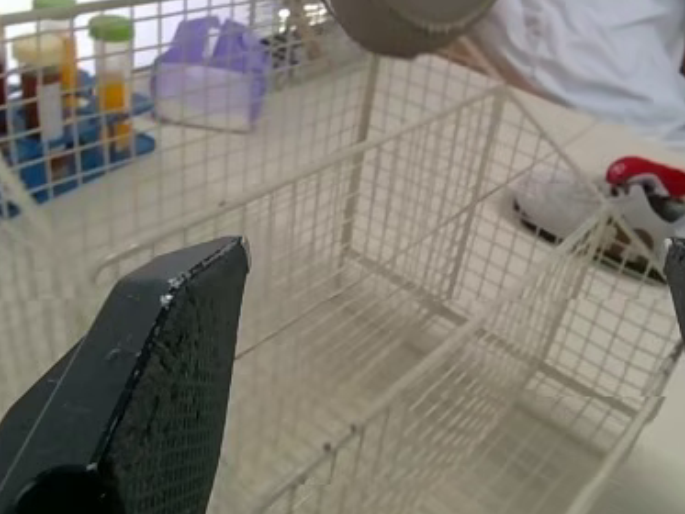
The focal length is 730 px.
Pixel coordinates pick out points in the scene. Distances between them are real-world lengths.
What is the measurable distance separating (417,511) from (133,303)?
12.72 inches

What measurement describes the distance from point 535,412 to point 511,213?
0.236 meters

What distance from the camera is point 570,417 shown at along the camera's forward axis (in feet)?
1.413

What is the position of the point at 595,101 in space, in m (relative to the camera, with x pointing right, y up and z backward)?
(0.363, 0.222, -1.002)

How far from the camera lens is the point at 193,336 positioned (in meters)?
0.080

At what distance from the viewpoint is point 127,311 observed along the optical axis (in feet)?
0.243

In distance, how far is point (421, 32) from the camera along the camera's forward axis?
278mm

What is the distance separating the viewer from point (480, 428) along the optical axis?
1.353 ft

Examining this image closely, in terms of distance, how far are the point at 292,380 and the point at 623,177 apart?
0.399 m

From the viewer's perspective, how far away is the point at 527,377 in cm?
44.0

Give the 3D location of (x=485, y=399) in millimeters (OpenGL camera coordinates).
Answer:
(83, -81, -417)

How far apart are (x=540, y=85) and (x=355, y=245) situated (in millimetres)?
599

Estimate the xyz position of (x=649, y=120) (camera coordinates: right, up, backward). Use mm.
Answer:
(449, 200, -1020)

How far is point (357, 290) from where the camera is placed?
499 millimetres

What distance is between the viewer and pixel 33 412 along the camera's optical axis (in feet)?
0.212

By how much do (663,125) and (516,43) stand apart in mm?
250

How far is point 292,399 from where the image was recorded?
416 mm
